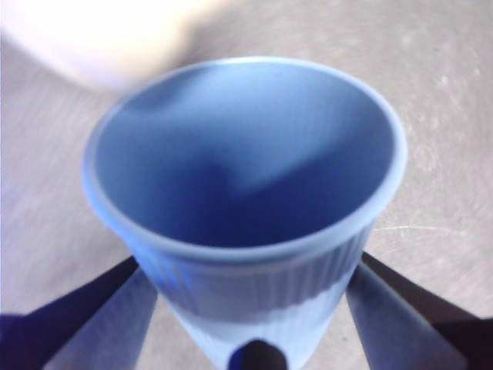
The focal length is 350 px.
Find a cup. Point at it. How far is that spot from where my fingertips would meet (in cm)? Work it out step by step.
Where the fingertips would meet: pixel (252, 250), depth ≈ 13.4 cm
Cup: pixel (243, 175), depth ≈ 13.6 cm
Forward = object depth − fingertip depth = 13.6 − 13.4 = 0.2 cm
Right of the fingertips ≈ -0.3 cm
Down from the fingertips ≈ -2.9 cm
Straight-line distance = √(forward² + right² + down²) = √(0.2² + (-0.3)² + (-2.9)²) = 2.9 cm
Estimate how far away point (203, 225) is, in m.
0.142
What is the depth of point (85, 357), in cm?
8.0
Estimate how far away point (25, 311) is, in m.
0.180
